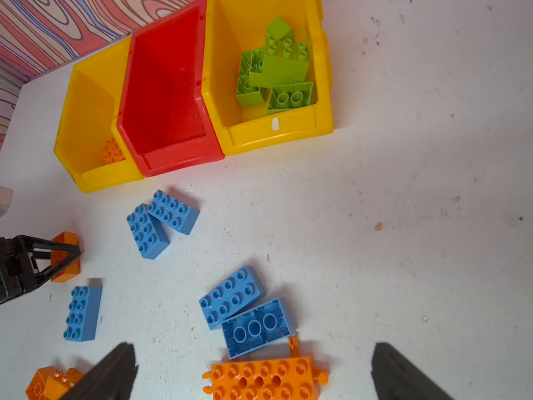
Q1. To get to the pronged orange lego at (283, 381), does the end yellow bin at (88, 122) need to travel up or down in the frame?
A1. down

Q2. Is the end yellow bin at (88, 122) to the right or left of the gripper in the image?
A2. left

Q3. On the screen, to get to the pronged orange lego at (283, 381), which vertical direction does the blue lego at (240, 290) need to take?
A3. down

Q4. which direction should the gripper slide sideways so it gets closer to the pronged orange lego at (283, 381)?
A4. right

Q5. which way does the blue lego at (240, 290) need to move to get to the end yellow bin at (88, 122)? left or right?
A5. left

